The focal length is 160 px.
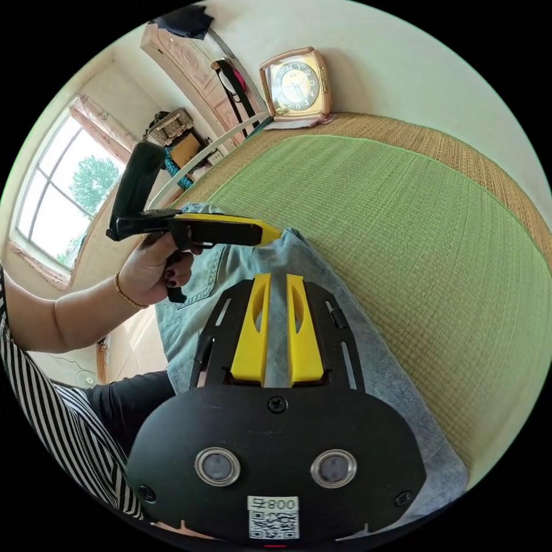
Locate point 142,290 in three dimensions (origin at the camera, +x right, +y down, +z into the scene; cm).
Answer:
(-15.1, 1.2, 14.1)

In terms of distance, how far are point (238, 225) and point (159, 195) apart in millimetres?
588

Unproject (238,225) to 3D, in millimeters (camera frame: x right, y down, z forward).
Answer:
(-38, -49, 140)

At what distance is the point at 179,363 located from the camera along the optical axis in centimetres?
18.8

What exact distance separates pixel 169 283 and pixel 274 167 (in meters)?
0.334

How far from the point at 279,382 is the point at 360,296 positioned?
0.124 meters

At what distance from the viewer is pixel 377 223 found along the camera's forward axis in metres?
0.182

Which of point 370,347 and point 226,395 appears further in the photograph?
point 370,347

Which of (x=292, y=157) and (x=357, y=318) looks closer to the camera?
(x=357, y=318)

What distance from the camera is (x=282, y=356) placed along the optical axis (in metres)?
0.157

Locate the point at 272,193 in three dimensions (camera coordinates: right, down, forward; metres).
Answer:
(-0.016, -0.164, 0.285)

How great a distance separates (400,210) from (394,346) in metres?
0.176

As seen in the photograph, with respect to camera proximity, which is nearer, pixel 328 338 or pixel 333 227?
pixel 328 338

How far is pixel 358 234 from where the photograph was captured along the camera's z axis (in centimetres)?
18.8

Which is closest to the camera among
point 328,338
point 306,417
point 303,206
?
point 306,417

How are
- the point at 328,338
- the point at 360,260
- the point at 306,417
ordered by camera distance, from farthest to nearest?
1. the point at 360,260
2. the point at 328,338
3. the point at 306,417

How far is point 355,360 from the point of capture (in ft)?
0.211

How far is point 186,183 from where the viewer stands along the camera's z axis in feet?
4.589

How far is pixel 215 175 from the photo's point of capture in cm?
44.8

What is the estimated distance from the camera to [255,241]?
153mm

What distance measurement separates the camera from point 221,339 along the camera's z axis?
0.071 meters

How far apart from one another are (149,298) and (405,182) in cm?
39.3

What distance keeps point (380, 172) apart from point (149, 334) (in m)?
1.522
